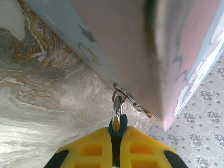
1. What's the depth to pixel (170, 141)? Report lengths in mm. A rough figure will do. Spell it out.
five hundred ninety-two millimetres
2. Quick one: depth of pixel (187, 137)? Report lengths in mm. A rough figure will do. Spell it out.
five hundred sixty-seven millimetres
3. Of pixel (20, 153) and pixel (174, 125), which lies nearer to the camera?
pixel (20, 153)
4. Camera distance of pixel (130, 120)? Report lengths in mm. A rough figure will do. Spell it out.
three hundred twelve millimetres
5. Pixel (87, 80) and pixel (31, 58): distance? Report lengths in mm. A rough figure will do. Spell it out.
fifty-seven millimetres
